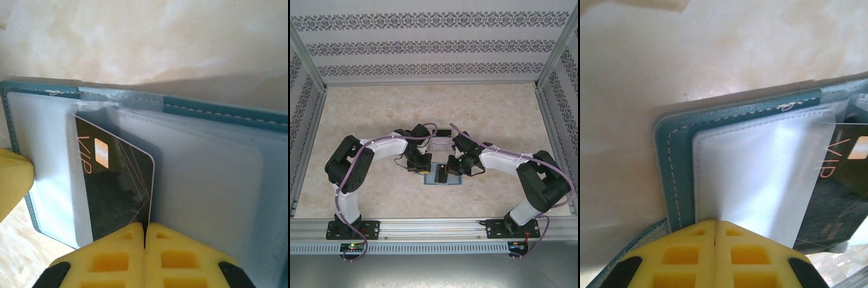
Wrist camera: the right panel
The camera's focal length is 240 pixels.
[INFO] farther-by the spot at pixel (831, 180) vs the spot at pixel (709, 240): 0.031 metres
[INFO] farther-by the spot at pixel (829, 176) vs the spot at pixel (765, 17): 0.039 metres
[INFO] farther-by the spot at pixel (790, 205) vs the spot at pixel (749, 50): 0.041 metres
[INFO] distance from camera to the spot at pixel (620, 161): 0.065 metres
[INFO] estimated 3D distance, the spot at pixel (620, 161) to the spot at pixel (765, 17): 0.056 metres
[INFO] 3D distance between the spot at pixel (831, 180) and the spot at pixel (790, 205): 0.021 metres
